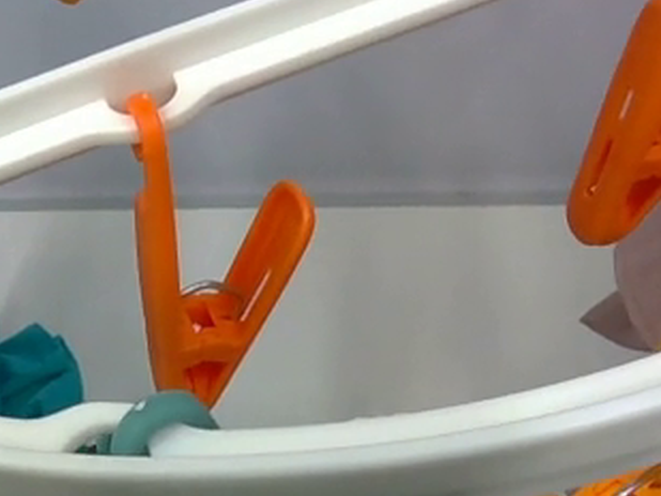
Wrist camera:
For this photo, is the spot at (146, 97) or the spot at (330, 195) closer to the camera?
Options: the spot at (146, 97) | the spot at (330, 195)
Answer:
the spot at (146, 97)
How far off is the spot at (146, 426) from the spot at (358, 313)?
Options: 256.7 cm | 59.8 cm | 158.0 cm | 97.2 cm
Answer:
59.8 cm
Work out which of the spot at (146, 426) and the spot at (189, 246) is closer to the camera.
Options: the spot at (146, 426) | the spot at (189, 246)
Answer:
the spot at (146, 426)
